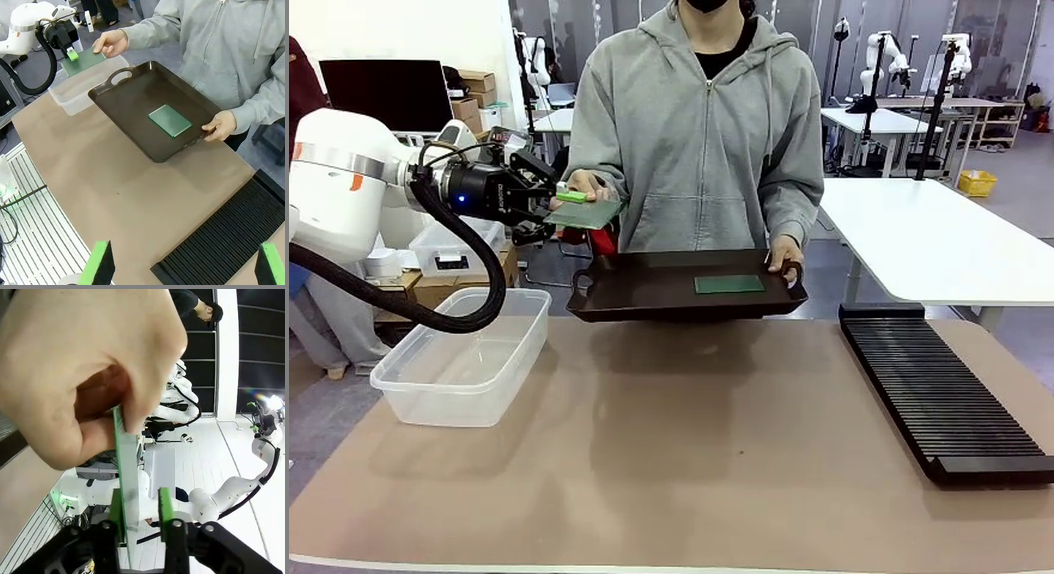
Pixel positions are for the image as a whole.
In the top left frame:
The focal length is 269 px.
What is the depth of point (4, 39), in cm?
231.0
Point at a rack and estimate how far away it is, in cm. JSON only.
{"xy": [230, 241], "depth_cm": 78.6}
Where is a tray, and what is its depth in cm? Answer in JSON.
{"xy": [128, 91], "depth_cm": 86.7}
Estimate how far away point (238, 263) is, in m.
0.756
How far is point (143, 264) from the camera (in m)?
0.774
